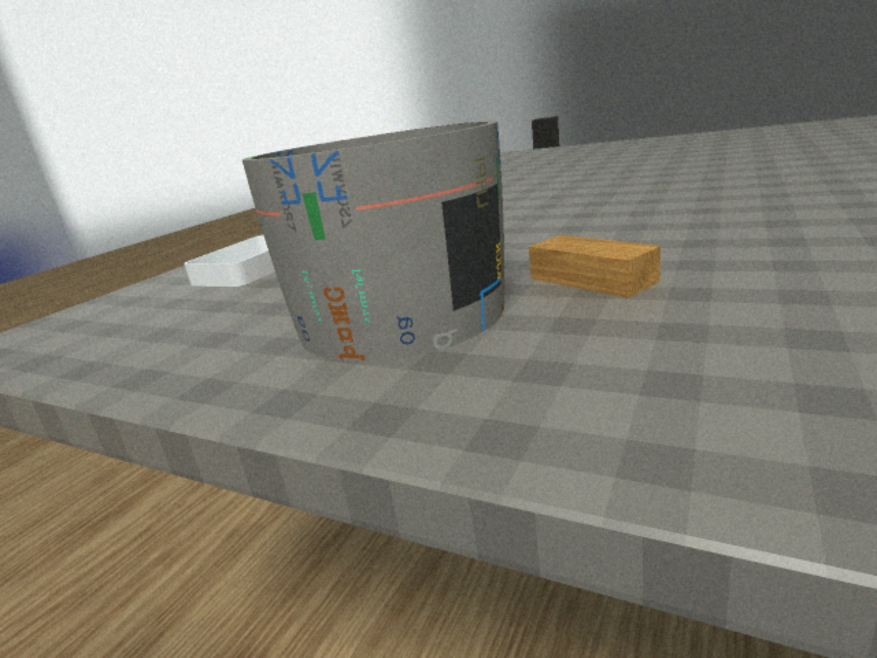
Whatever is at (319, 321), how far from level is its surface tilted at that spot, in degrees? 85
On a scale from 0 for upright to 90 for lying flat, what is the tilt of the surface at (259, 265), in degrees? 0
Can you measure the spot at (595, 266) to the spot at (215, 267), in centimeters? 31
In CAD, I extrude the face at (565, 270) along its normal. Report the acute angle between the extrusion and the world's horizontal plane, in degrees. 0
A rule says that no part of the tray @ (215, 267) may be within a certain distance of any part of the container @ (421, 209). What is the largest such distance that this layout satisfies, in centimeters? 12
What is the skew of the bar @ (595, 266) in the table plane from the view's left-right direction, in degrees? 52
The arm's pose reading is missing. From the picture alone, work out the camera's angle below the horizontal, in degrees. 22
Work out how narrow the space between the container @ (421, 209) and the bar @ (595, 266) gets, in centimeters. 3
